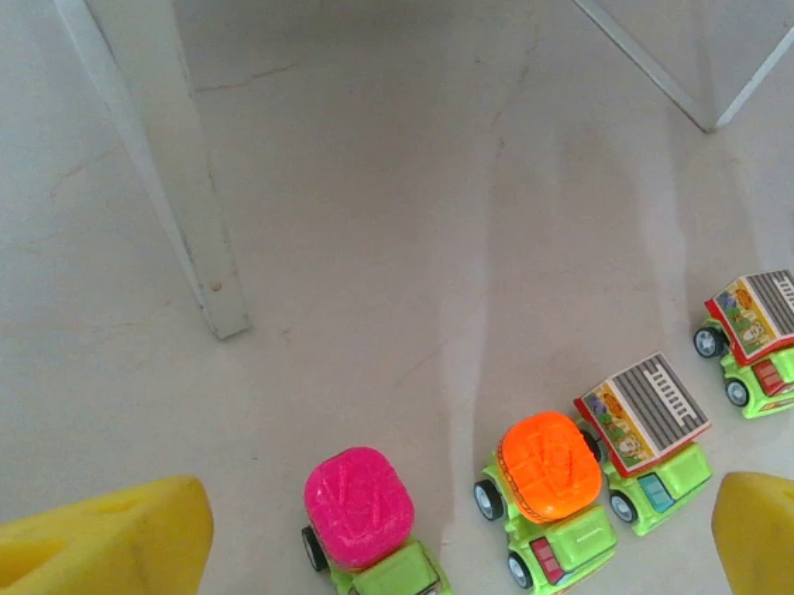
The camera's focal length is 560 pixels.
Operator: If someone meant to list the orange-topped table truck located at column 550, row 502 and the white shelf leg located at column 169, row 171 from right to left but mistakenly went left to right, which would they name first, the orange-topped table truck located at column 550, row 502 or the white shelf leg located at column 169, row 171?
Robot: The white shelf leg.
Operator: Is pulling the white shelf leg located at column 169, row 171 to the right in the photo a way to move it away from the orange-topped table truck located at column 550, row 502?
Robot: No.
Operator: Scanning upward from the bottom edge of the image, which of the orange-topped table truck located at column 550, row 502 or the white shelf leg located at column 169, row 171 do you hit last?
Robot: The white shelf leg.
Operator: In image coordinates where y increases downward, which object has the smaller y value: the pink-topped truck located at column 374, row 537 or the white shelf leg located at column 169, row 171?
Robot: The white shelf leg.
